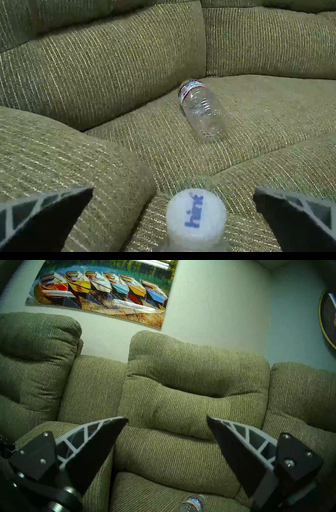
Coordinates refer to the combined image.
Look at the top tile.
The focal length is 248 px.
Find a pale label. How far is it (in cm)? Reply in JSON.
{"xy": [191, 86], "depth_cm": 51.0}
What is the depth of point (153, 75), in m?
0.582
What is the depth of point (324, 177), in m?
0.390
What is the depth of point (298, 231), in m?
0.081
